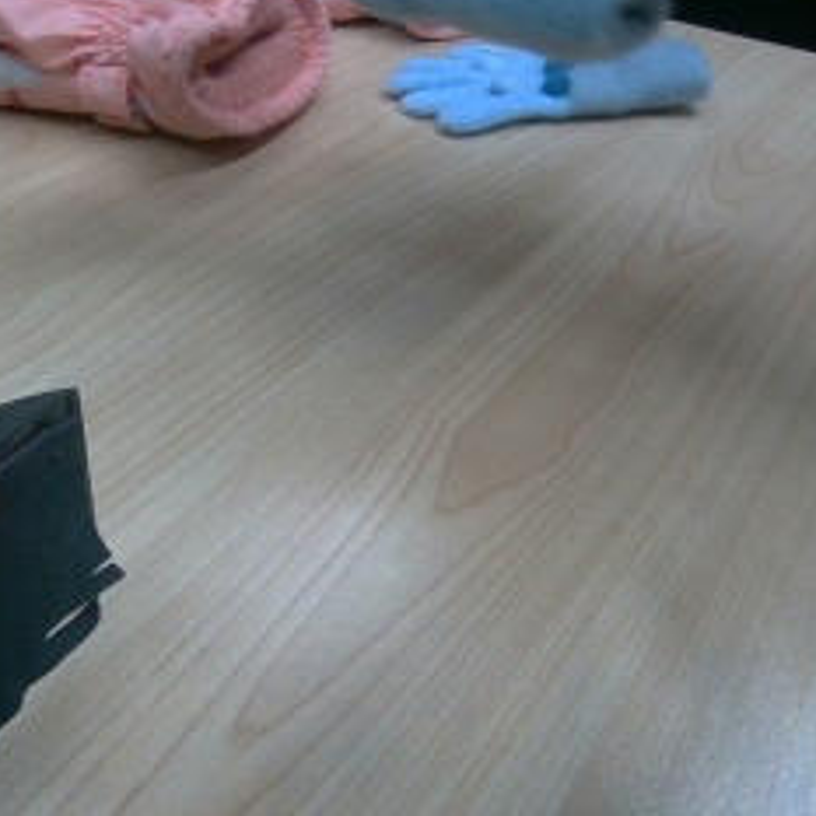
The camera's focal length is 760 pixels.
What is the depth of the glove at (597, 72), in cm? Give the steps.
Physical size: about 12.8 cm
Edges: (402, 97), (704, 60)
Size in pixels = sqrt((704 - 402)^2 + (97 - 60)^2) = 304 px
Distance = focal length * physical size / size in pixels = 760 * 12.8 / 304 = 32.0 cm
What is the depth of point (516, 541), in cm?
15.4
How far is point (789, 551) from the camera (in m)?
0.15
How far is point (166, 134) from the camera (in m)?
0.29
